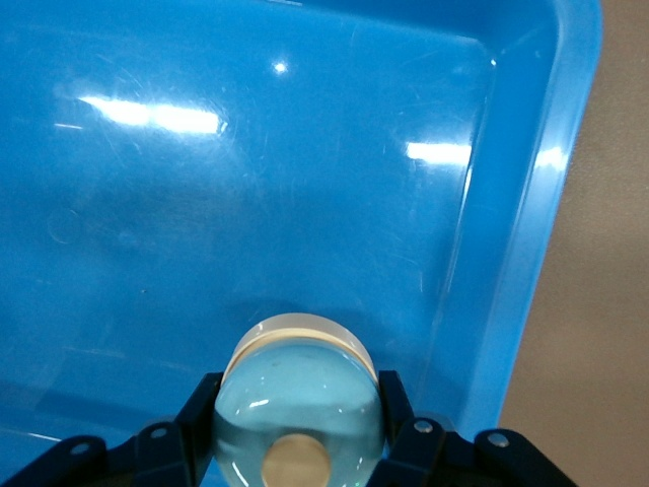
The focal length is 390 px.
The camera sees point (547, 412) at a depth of 17.5 cm.
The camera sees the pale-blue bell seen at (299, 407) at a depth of 11.5 cm.
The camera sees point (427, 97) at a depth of 15.7 cm.
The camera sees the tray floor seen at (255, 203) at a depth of 17.0 cm.
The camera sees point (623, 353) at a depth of 17.0 cm.
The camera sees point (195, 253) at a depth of 17.5 cm.
